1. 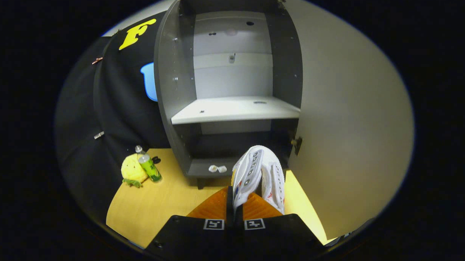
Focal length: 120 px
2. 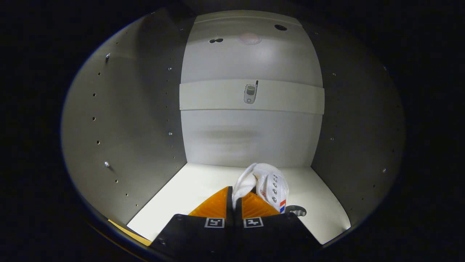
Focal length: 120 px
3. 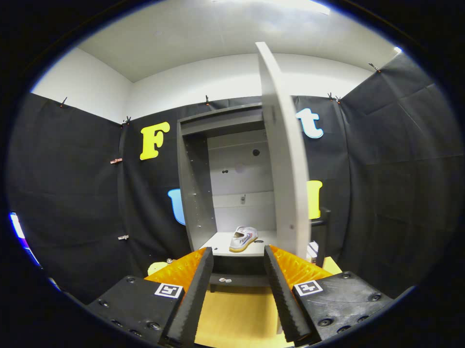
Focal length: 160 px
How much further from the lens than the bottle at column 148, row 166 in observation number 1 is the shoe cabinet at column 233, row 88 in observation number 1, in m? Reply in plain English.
Looks like 0.130 m.
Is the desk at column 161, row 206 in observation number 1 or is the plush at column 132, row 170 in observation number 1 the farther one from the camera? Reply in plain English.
the plush
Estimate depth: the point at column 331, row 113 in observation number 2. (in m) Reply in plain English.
0.179 m, roughly.
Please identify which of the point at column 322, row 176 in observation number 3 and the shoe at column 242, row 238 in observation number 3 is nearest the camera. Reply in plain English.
The shoe at column 242, row 238 in observation number 3, I think.
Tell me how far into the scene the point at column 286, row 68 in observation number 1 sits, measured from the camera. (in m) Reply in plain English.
Around 0.338 m.
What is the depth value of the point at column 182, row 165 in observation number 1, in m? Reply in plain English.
Roughly 0.315 m from the viewpoint.
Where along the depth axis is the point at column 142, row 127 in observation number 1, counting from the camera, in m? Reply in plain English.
Approximately 0.602 m.
